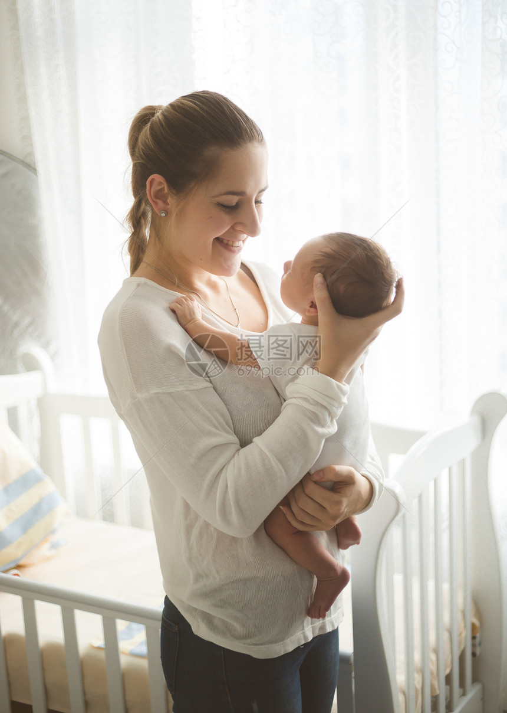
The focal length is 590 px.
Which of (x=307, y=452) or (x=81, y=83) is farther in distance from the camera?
(x=81, y=83)

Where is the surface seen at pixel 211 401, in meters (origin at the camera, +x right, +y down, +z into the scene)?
(-0.05, 0.05, 0.69)

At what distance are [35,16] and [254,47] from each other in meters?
0.74

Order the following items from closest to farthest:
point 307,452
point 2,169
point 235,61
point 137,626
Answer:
point 307,452 → point 137,626 → point 235,61 → point 2,169

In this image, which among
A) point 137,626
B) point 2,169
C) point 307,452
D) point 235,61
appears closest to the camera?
point 307,452

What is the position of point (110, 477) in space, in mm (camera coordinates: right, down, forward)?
(-467, 395, 1916)

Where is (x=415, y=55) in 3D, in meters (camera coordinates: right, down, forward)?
(0.35, -0.66, 1.28)

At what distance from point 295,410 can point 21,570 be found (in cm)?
119

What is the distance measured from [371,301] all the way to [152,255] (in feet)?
1.04

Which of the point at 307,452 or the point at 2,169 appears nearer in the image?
the point at 307,452

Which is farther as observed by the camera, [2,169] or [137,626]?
[2,169]

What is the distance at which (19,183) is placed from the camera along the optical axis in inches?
73.5

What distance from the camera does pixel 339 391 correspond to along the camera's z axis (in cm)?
68

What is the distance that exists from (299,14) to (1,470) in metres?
1.39

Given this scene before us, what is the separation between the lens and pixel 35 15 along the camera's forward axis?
174 cm

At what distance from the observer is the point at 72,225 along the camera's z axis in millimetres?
1828

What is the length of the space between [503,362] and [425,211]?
39 centimetres

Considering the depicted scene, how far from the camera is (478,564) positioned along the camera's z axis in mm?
1316

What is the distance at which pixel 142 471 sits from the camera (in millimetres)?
1730

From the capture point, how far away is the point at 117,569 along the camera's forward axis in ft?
4.90

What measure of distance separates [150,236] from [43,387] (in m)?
1.14

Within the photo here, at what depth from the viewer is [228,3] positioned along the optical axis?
4.84 ft

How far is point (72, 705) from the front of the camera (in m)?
1.17
